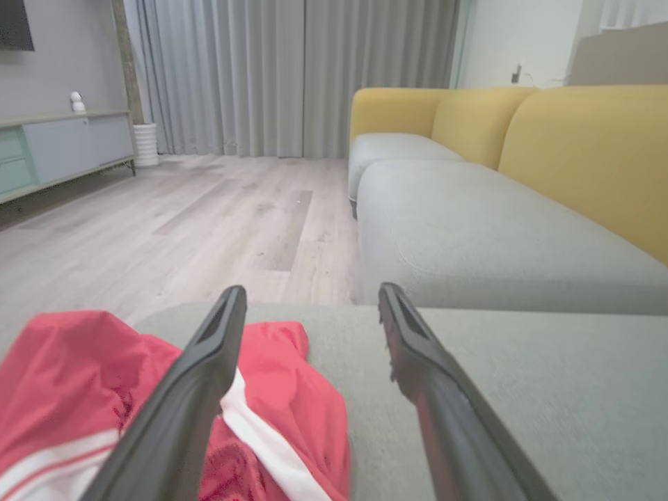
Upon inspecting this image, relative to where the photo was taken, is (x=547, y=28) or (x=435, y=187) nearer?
(x=435, y=187)

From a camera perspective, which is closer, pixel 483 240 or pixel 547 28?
pixel 483 240

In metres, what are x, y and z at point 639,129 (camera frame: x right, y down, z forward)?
(0.745, -0.295, 0.858)

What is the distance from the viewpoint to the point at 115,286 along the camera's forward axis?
45.40 inches

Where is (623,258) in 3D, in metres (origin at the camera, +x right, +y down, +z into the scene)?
(0.571, 0.016, 0.692)

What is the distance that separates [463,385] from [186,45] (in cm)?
413.9

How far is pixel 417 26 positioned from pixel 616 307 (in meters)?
3.475

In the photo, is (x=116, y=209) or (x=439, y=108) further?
(x=439, y=108)

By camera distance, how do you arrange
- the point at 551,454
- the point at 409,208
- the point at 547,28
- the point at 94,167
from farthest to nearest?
1. the point at 94,167
2. the point at 547,28
3. the point at 409,208
4. the point at 551,454

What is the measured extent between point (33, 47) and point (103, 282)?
6.348ft

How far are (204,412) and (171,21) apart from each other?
4.189 m

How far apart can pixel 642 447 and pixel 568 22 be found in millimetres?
2038

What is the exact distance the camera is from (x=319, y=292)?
119.7 cm

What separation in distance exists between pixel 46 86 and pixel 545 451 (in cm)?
316.4

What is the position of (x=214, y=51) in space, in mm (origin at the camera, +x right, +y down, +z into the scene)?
(-1191, -1992, 3359)

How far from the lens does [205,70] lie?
3419mm

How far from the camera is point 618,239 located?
2.588ft

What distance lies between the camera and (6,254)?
1.333 meters

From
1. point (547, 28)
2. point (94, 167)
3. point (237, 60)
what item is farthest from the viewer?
point (237, 60)

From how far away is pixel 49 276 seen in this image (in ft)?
3.912

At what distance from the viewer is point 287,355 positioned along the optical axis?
0.277 m

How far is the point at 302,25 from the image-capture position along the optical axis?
328.0 centimetres

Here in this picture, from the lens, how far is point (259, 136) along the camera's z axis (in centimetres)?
369.0
